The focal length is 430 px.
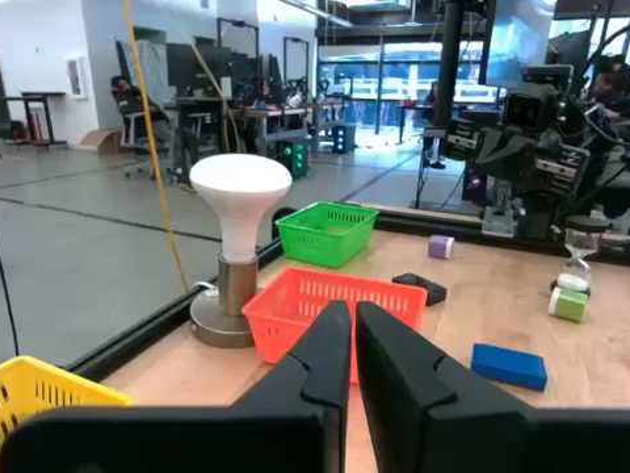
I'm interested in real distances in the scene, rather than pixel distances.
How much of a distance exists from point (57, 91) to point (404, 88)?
4.09 meters

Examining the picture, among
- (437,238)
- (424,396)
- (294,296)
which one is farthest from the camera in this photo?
(437,238)

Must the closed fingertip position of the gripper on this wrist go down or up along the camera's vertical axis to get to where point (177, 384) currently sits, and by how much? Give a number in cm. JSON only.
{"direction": "down", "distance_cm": 10.7}

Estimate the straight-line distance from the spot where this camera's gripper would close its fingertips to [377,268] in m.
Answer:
0.51

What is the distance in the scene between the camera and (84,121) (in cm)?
521.1

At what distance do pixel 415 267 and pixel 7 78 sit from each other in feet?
20.03

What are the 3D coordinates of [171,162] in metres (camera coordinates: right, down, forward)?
(-1.534, -0.790, 4.525)

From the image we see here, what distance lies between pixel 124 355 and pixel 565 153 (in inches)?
21.31

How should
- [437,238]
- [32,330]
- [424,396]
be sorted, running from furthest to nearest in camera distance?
[32,330]
[437,238]
[424,396]

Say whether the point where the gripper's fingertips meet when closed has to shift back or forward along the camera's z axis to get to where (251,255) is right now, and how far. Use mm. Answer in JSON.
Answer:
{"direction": "forward", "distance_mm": 312}

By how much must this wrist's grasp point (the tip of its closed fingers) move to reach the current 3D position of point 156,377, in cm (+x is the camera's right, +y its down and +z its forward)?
(-14.8, 10.3, 26.0)

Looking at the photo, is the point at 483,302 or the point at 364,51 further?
the point at 364,51

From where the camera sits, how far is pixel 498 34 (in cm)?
110.0

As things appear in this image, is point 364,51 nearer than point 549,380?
No

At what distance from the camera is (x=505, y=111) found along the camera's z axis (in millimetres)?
561

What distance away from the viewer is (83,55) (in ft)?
15.98

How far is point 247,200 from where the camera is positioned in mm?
368

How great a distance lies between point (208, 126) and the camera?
432.2 cm

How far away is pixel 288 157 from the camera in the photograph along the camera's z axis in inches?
167.05

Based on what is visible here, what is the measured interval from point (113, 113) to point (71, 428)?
234.13 inches

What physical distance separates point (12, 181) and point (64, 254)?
2304mm

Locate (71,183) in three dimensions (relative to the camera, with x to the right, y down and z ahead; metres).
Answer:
(-2.466, -0.538, 4.262)

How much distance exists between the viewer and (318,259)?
61.6 cm

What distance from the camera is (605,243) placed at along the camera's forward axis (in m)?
0.67

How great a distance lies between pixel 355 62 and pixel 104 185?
2.91 m

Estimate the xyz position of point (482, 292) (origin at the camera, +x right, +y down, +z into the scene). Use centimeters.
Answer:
(21.6, 7.2, 54.8)

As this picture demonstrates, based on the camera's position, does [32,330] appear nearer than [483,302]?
No
